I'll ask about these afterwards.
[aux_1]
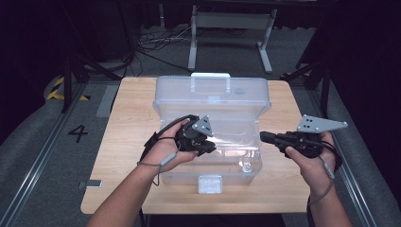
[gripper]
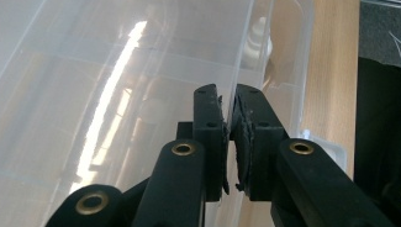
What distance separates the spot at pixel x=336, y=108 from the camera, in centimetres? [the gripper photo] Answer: 28.0 centimeters
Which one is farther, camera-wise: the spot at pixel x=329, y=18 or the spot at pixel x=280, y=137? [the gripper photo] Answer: The spot at pixel x=329, y=18
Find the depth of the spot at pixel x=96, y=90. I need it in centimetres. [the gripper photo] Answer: 24.3 centimeters
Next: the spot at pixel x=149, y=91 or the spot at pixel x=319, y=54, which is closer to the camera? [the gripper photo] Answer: The spot at pixel x=149, y=91
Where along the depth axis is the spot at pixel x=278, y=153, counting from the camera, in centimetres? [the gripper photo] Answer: 7.6 centimeters
